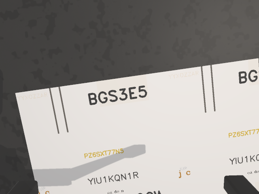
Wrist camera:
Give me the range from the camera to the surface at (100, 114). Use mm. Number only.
197
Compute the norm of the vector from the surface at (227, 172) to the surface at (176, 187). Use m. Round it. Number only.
0.05
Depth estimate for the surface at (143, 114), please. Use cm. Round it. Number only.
20
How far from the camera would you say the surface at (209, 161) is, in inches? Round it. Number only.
8
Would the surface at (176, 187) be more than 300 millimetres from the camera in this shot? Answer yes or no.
No.
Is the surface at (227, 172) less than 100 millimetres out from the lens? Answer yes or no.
No.
